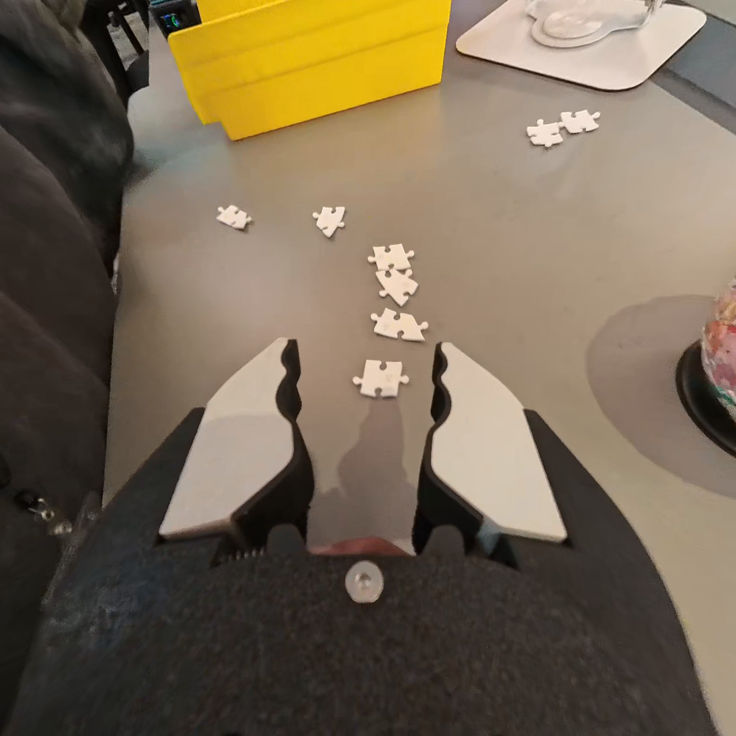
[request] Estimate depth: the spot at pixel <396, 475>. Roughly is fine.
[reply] About 20 cm.
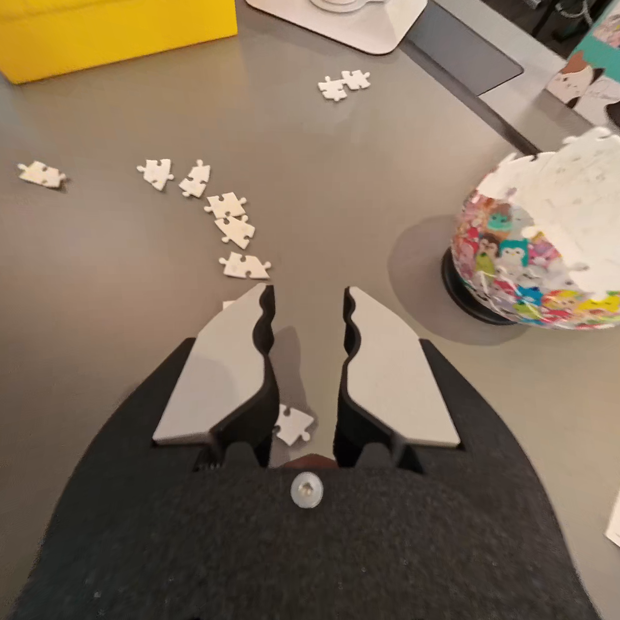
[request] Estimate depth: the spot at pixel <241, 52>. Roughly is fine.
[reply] About 33 cm.
